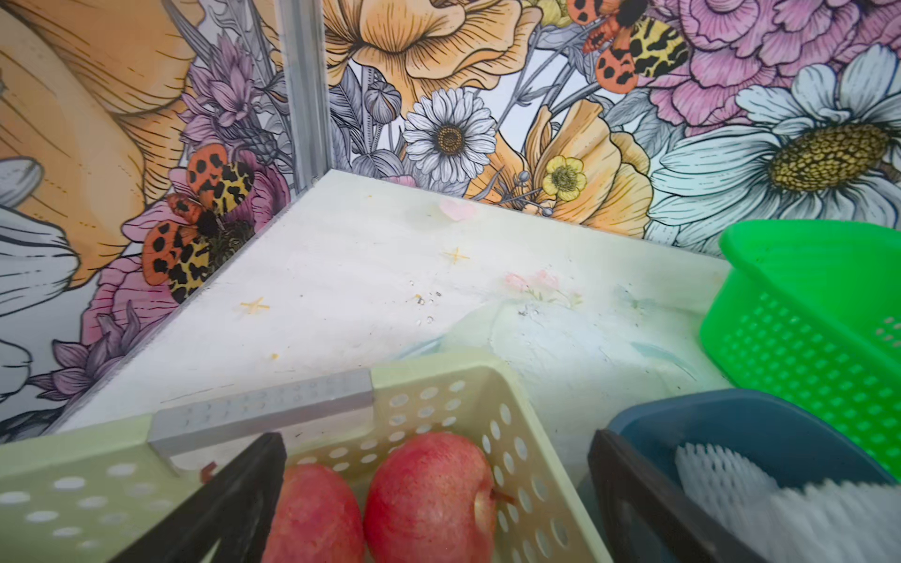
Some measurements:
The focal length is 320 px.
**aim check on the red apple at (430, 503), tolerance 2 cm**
no

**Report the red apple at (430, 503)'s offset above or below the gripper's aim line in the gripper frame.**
down by 5.0 cm

